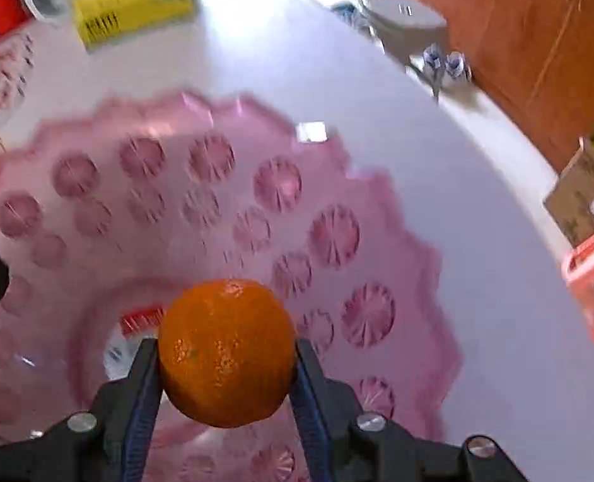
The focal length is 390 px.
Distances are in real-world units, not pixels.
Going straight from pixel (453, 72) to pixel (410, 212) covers 156 cm.
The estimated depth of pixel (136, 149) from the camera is 21 cm.
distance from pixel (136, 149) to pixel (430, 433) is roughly 21 cm
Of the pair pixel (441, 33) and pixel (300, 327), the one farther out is pixel (441, 33).
